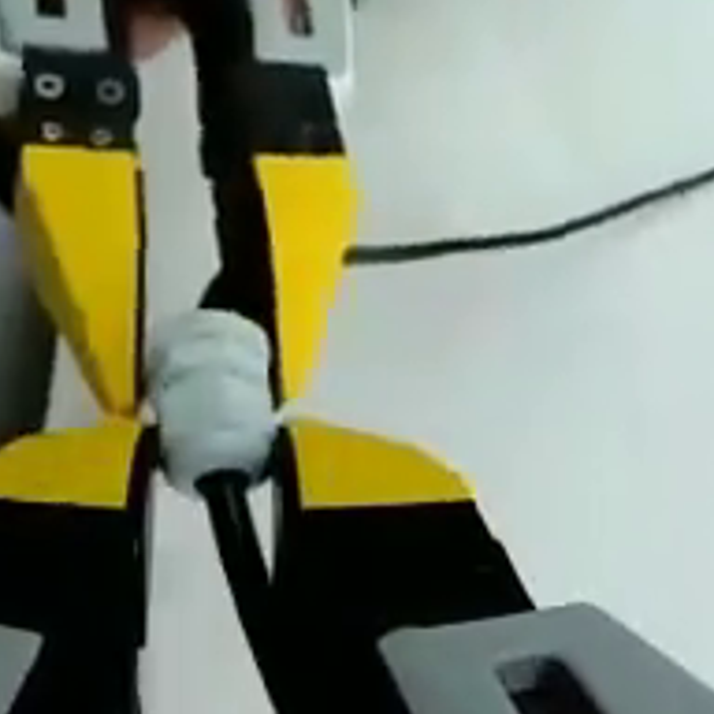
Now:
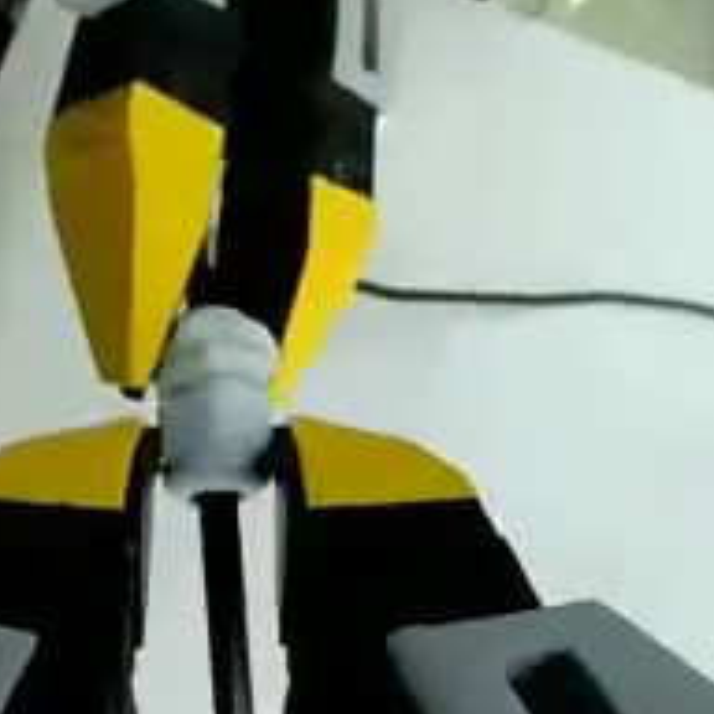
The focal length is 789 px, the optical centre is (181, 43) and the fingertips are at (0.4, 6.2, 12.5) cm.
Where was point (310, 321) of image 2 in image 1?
[299, 299]
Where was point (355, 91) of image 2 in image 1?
[288, 61]
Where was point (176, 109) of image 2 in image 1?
[69, 153]
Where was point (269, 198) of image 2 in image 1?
[241, 193]
